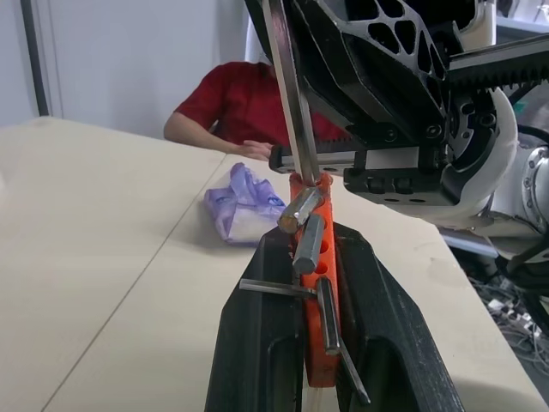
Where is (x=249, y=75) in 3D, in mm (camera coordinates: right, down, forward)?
(-75, -381, 972)

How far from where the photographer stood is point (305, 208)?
0.068 metres

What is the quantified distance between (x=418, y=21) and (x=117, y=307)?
30.4 centimetres

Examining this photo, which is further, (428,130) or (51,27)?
(51,27)

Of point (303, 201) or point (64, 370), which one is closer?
point (303, 201)

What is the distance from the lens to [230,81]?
0.973 meters

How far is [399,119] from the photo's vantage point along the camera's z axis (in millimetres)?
96

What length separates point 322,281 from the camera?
0.212ft

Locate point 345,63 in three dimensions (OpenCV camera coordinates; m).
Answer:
(0.015, -0.031, 0.072)

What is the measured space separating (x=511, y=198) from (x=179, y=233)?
331 mm

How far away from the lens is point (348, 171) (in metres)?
0.125

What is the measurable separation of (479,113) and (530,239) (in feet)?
0.437

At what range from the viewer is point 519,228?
0.650 feet

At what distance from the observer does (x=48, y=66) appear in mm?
846

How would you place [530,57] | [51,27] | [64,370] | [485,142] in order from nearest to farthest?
[530,57], [485,142], [64,370], [51,27]

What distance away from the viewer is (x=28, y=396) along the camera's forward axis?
0.719 ft

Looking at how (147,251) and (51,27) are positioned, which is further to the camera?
(51,27)

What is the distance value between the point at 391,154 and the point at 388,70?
0.135ft

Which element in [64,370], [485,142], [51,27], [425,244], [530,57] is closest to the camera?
[530,57]

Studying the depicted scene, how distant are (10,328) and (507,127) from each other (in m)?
0.340

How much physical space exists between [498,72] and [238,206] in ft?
0.980

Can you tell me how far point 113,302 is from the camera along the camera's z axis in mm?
297

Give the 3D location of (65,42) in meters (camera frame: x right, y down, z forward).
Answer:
(-0.552, -0.435, 0.879)
